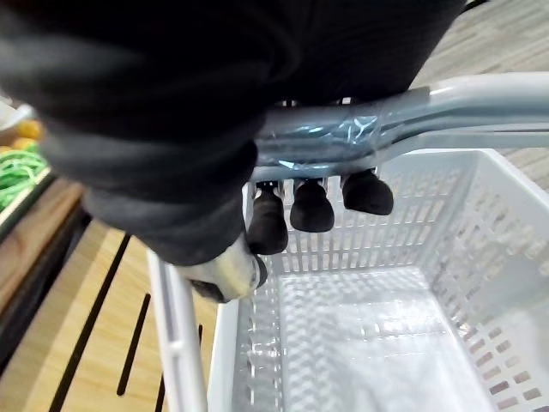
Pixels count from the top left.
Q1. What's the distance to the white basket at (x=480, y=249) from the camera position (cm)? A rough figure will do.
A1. 26 centimetres

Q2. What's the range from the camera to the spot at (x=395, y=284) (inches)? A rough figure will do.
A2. 14 inches

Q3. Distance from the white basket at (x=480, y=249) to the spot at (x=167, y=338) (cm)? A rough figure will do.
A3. 30 centimetres

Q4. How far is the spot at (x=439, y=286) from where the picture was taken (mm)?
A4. 326 millimetres

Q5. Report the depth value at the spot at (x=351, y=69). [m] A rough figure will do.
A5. 0.07 metres

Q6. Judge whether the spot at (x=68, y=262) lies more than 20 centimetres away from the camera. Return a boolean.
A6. true

